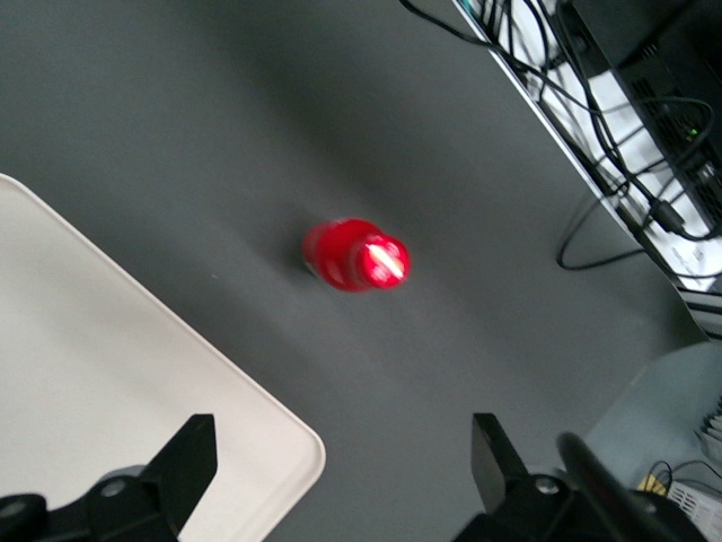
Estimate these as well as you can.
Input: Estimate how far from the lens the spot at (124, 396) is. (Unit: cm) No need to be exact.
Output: 36 cm
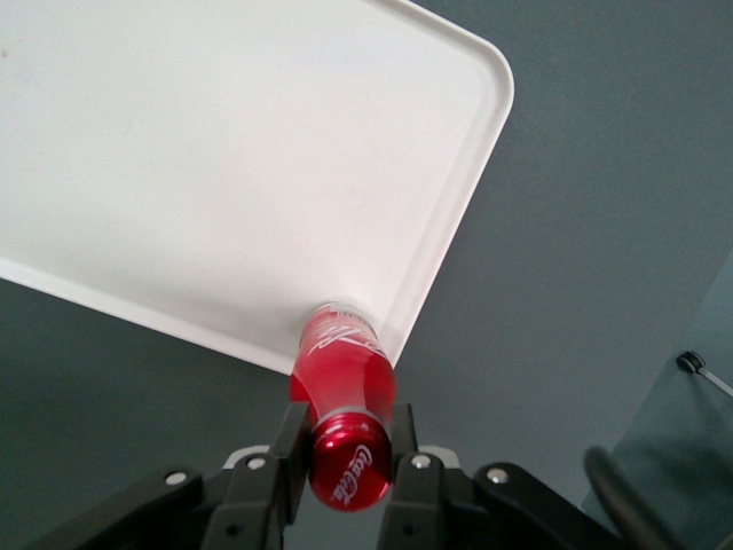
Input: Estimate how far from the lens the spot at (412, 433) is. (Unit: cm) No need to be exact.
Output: 13 cm
